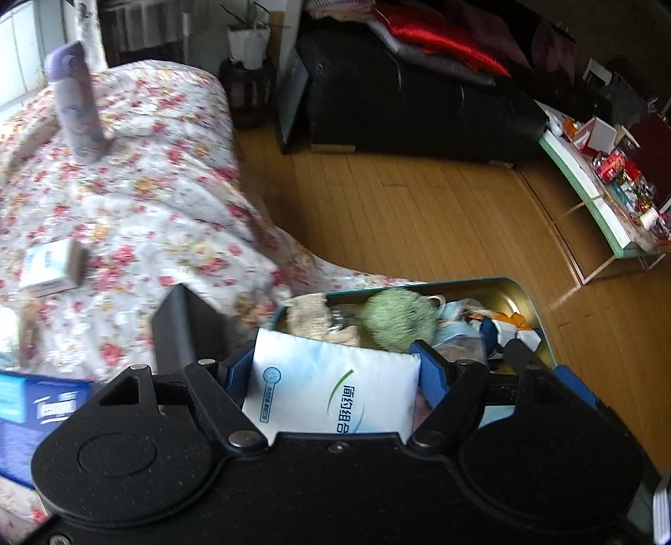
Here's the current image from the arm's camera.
The estimated depth of the spot at (x=353, y=144) from the camera is 0.958m.
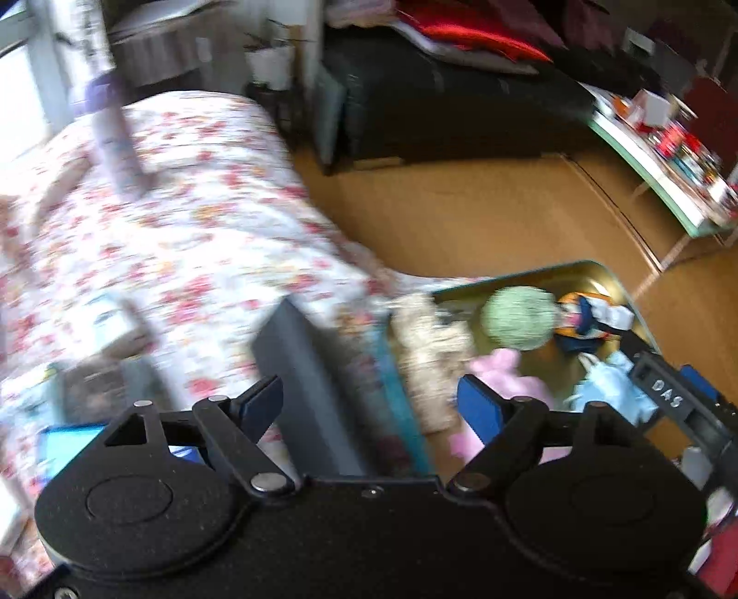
The estimated depth of the spot at (x=196, y=127) from the camera is 0.455m.
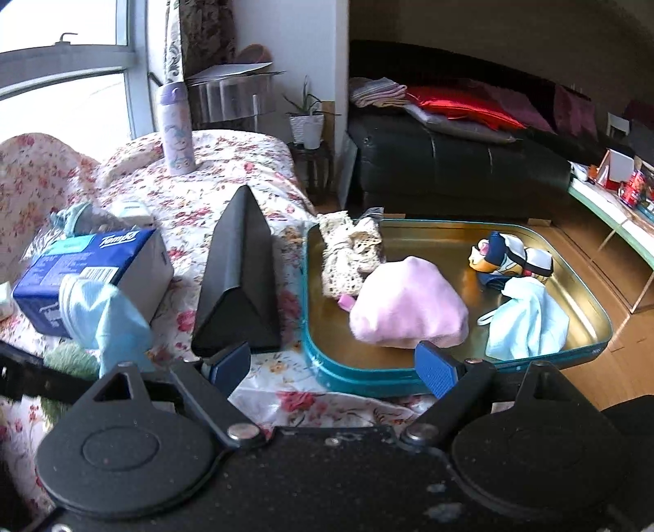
The estimated depth of the spot at (x=394, y=313) from the camera is 0.193m.
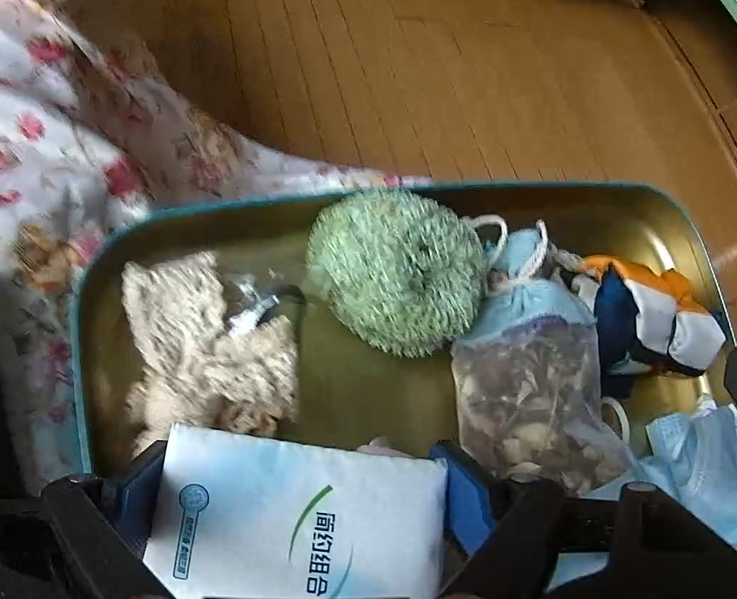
The estimated depth of the spot at (x=555, y=213) from the camera is 0.242m.
